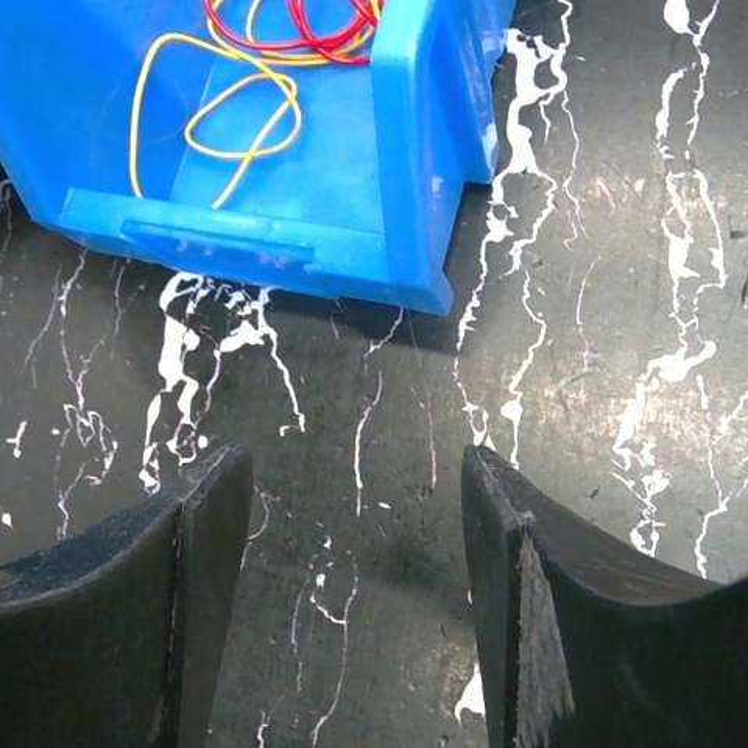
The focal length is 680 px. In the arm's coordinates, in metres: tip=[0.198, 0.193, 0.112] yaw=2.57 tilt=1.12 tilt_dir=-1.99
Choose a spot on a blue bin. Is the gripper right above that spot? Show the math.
Blue bin: at (412, 120)
Where the gripper would land: (444, 488)
Gap right in the image ≈ 0.015 m, after correcting for the viewing angle (in raw pixels, the point is left of the landing spot)
Gap up in the image ≈ 0.081 m
Image right, in the arm's axes = (cos(yaw), sin(yaw)) = (cos(2.57), sin(2.57)) = (-0.841, 0.541)
Image up, in the arm's axes = (-sin(yaw), cos(yaw)) = (-0.541, -0.841)
Move = gap right × image right + gap up × image up = 0.015 × (-0.841, 0.541) + 0.081 × (-0.541, -0.841) = (-0.056, -0.060) m
New position = tip + move = (0.198, 0.193) + (-0.056, -0.060) = (0.142, 0.133) m
Distance to move = √((-0.056)² + (-0.060)²) = 0.082 m
Lined up (within 0.02 m)? 0.082 ≥ 0.02, so no
